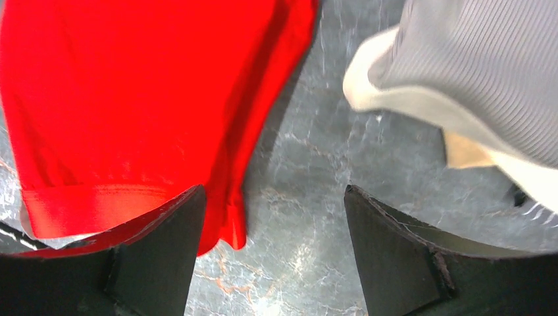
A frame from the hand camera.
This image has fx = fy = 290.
<question>Hit the red cloth near (142,81) sideways toward the nearest side edge of the frame. Which way is that, left or right?</question>
<answer>Left</answer>
<question>To move the red cloth near (142,81) farther from the middle of the picture, which way would it have to go, right or left?</question>
<answer>Left</answer>
